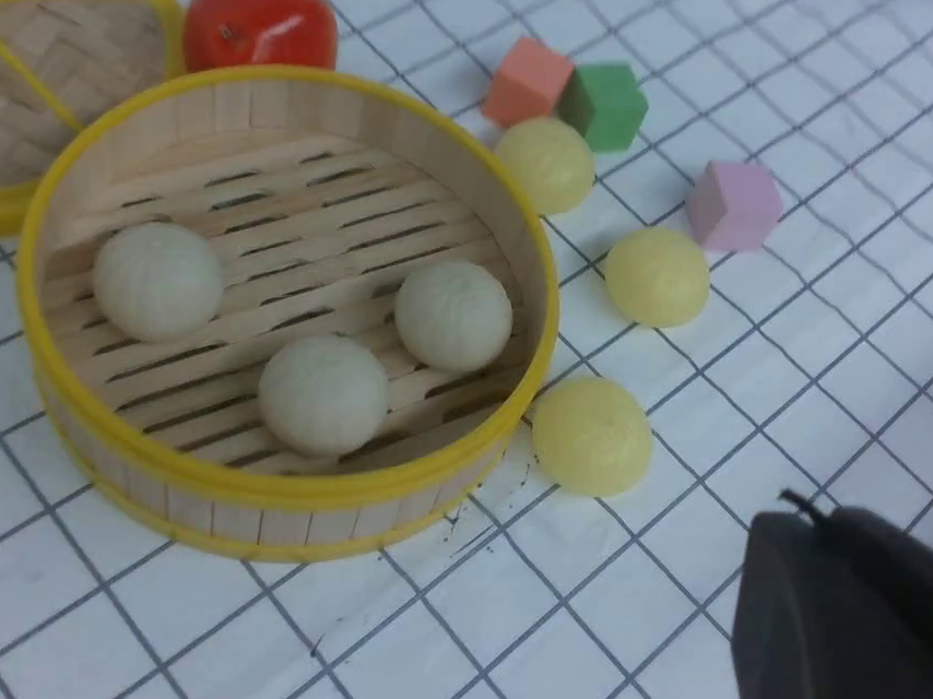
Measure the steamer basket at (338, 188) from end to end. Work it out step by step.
Real size ≈ 20.9 cm
Edge pixels: (21, 313), (557, 313)
Apparent size = 557 - 21 = 536 px
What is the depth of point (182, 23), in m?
0.51
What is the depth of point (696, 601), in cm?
42.3
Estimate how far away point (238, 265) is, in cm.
43.4
